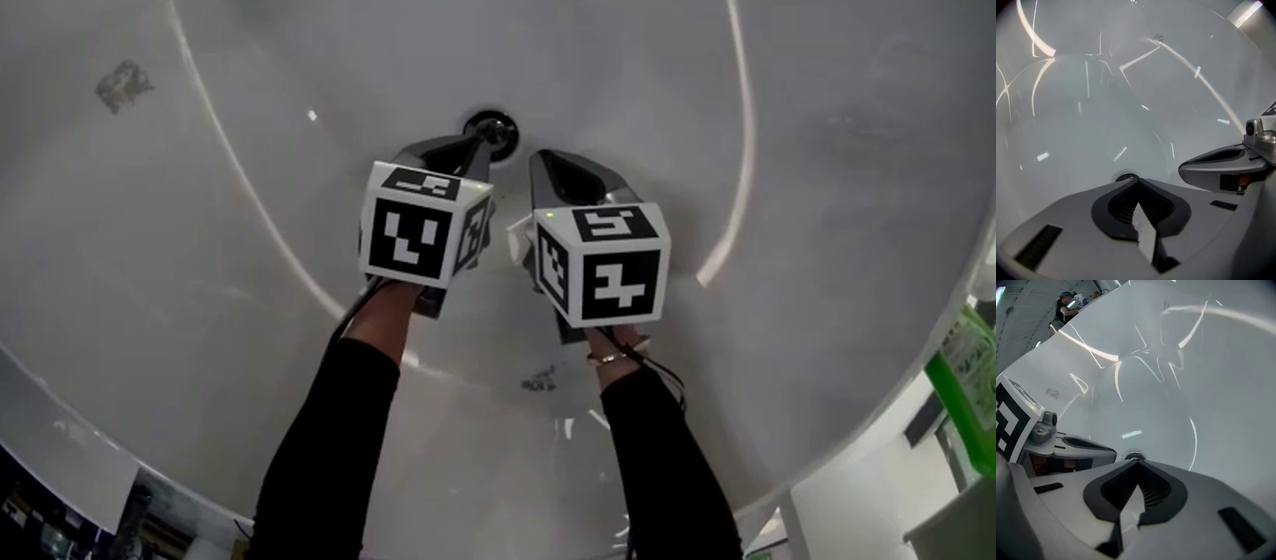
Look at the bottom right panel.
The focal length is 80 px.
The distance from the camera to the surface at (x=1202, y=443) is 5.6 in.
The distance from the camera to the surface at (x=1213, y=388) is 6.6 in.
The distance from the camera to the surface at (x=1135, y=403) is 10.9 in.
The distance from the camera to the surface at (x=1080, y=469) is 3.5 in.
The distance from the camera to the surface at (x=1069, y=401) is 12.7 in.
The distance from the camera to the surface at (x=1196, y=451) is 5.7 in.
